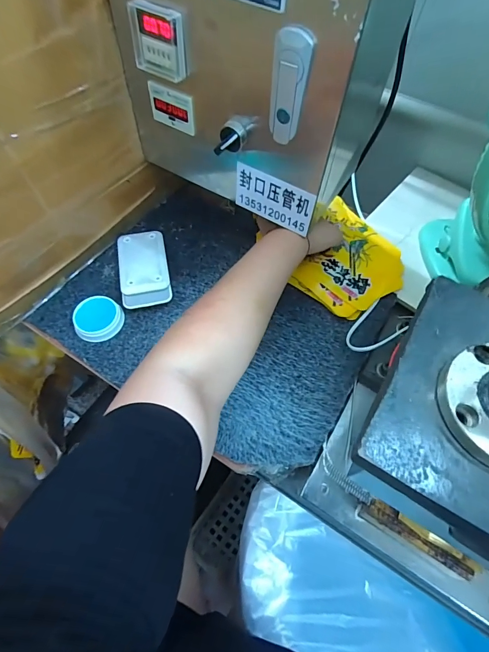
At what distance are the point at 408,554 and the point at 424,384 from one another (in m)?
0.290

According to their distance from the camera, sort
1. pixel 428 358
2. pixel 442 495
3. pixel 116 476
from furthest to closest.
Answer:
pixel 116 476 → pixel 428 358 → pixel 442 495

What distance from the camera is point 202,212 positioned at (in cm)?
56.5

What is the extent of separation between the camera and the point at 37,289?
0.455 meters

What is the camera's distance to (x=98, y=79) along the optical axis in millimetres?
369

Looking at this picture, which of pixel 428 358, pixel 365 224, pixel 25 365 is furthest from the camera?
pixel 25 365

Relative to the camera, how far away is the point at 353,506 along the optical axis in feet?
1.210

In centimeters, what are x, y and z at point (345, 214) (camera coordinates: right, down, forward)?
(15.7, -17.5, 55.4)

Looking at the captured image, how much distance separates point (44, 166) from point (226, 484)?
27.75 inches

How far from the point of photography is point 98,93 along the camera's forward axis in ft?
1.240

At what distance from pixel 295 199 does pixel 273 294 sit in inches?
4.22

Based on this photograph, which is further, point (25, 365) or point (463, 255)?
point (25, 365)

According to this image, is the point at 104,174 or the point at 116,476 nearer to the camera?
the point at 116,476

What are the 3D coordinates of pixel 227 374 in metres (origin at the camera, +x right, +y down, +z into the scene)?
(-0.017, 0.047, 0.350)

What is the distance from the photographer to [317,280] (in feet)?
1.645

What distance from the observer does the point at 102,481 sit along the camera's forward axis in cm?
24.1

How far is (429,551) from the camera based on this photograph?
32.9cm

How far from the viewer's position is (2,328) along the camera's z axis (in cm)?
45.2

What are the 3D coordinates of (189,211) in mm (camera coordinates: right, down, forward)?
(-88, -185, 569)

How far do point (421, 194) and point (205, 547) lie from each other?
0.828 meters

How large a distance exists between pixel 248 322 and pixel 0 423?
45.5 cm

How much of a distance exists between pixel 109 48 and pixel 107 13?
0.088 feet

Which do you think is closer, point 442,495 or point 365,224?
point 442,495
